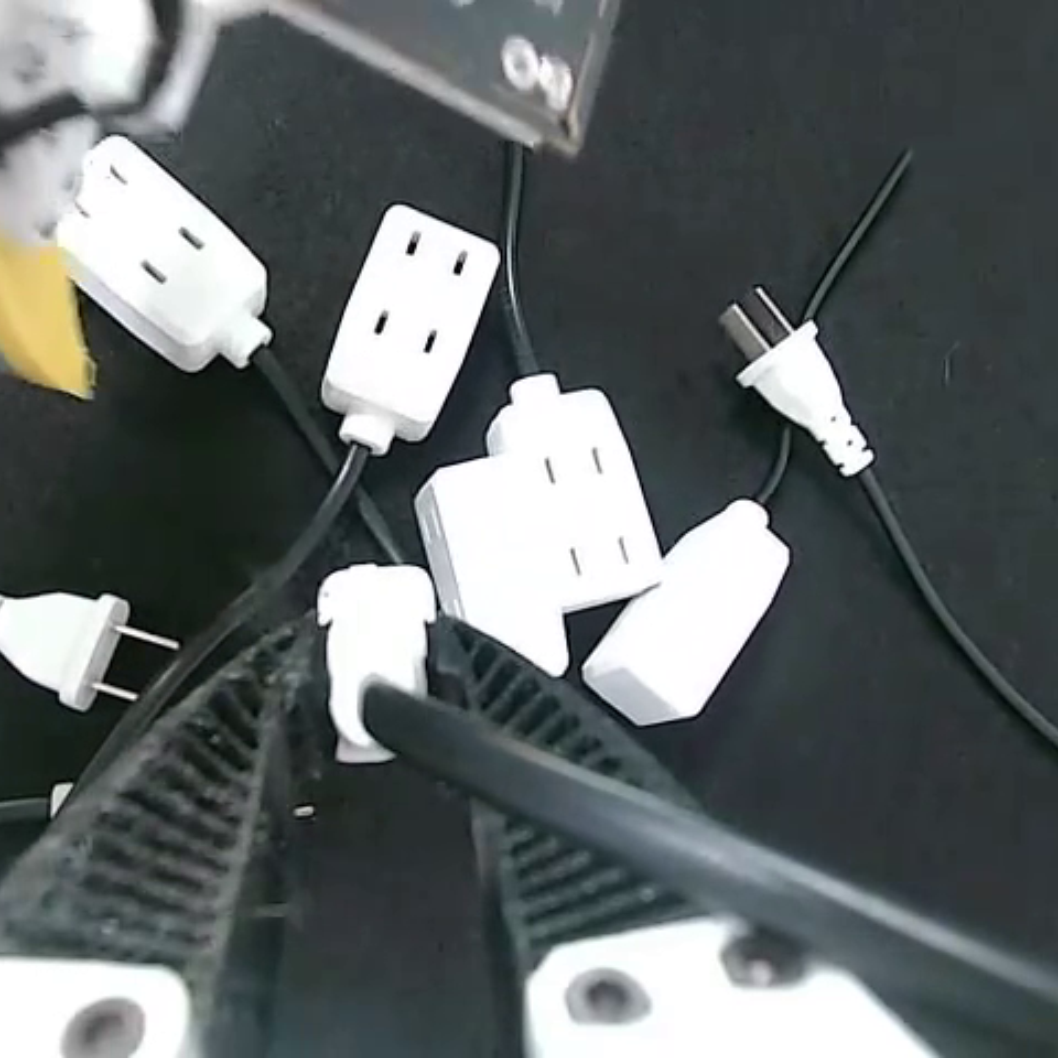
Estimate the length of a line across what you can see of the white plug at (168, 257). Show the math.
True size ≈ 3.3 cm
Edges: (115, 319), (210, 211)
Size in the image = √((210 - 115)² + (319 - 211)²) = 144 px
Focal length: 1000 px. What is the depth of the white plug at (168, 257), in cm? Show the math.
Distance = focal length · true size / size in the image = 1000 · 3.3 / 144 = 22.9 cm
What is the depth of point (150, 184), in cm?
22.6
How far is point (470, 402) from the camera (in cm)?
24.8
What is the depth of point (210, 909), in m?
0.085
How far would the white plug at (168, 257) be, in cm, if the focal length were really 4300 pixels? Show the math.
Distance = focal length · true size / size in the image = 4300 · 3.3 / 144 = 98.5 cm
